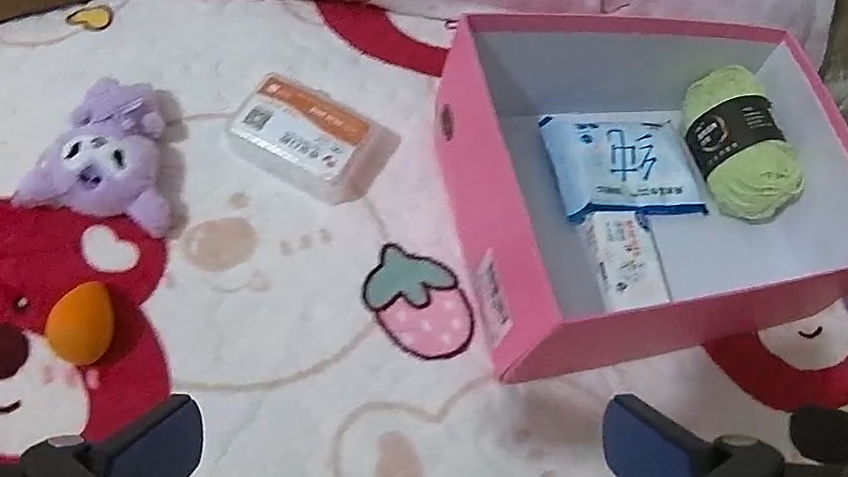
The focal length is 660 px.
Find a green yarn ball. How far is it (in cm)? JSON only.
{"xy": [742, 155], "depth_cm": 43.1}
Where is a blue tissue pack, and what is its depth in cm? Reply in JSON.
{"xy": [623, 168], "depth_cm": 45.8}
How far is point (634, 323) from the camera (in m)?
0.326
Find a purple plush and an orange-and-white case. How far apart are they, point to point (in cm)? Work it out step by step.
Purple plush: at (102, 159), depth ≈ 38.6 cm
Orange-and-white case: at (309, 137), depth ≈ 42.1 cm
Difference in the image plane ≈ 13.1 cm
Depth difference = 42.1 - 38.6 = 3.5 cm
Distance = √(difference in the image plane² + depth difference²) = √(13.1² + 3.5²) = 13.6 cm
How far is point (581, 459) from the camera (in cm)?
37.5
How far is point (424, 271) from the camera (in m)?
0.424
